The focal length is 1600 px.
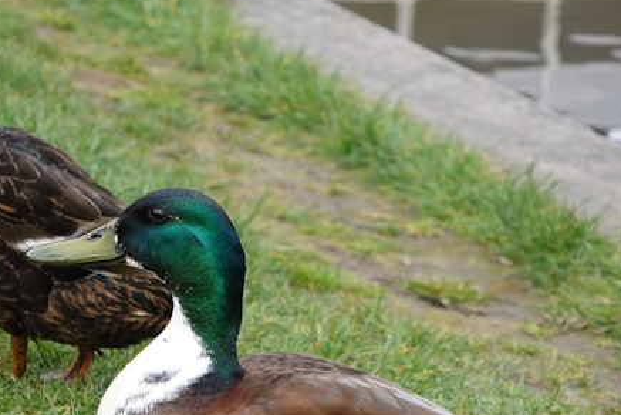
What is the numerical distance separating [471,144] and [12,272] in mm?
2857

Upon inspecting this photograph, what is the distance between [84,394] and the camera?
12.5 feet

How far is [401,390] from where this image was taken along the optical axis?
2.78 meters

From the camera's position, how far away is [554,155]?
20.0ft

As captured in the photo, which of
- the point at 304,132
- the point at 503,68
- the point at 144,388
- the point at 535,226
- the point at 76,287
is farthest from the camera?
the point at 503,68

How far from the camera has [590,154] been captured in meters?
6.10

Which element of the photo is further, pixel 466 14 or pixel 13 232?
pixel 466 14

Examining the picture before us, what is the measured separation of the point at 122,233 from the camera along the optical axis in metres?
2.86

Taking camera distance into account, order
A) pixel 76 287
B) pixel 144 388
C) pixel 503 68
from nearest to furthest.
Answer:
pixel 144 388 < pixel 76 287 < pixel 503 68

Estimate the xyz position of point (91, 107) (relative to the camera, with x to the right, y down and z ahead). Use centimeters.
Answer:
(-83, -38, 608)

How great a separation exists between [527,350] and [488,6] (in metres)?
5.28

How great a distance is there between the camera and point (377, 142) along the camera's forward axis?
5957mm

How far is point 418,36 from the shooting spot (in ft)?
29.7

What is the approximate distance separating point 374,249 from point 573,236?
647mm

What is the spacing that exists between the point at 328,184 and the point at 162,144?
64 cm

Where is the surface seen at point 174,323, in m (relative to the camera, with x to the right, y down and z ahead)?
(-0.24, 0.20, 2.75)

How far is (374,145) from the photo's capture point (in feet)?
19.5

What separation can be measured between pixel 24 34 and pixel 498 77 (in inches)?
104

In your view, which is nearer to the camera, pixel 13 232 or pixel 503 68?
pixel 13 232

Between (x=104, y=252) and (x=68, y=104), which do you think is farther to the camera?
(x=68, y=104)

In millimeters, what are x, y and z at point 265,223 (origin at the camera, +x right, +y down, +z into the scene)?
(-150, 54, 5274)

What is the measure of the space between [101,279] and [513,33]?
19.2ft

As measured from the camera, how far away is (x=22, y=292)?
364cm
